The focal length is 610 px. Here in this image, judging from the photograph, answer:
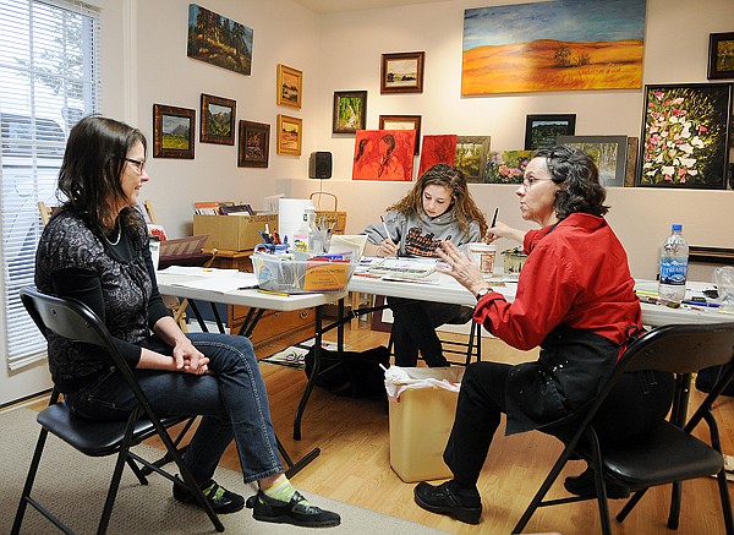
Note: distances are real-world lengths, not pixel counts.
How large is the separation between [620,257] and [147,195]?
9.72 feet

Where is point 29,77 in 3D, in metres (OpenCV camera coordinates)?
(-1.62, -0.91, 2.93)

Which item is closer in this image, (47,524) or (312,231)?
(47,524)

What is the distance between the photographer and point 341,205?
5.31 m

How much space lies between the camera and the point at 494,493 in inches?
90.2

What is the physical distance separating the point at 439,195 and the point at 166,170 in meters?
1.83

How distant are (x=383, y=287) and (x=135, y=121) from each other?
213 cm

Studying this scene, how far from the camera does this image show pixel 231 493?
2.11 m

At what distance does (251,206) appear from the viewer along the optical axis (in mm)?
4844

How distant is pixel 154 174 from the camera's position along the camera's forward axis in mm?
3857

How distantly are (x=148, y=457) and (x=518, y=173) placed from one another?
3.46 m

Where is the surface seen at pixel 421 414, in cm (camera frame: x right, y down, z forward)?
(20, 55, 230)

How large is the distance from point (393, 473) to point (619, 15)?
378 cm

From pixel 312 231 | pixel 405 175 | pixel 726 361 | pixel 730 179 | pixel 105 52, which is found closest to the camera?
pixel 726 361

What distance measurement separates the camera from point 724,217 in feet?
13.4

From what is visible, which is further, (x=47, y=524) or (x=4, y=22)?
(x=4, y=22)

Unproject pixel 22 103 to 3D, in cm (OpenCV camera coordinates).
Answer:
(-164, -78, 291)

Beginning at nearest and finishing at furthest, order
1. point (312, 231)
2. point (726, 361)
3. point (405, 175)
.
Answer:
point (726, 361)
point (312, 231)
point (405, 175)

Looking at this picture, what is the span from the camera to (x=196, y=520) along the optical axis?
201 cm

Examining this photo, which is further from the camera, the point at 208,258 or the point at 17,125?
the point at 208,258

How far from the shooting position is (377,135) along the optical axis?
523 centimetres

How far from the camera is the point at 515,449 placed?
8.93ft

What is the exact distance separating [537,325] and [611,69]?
3.51 m
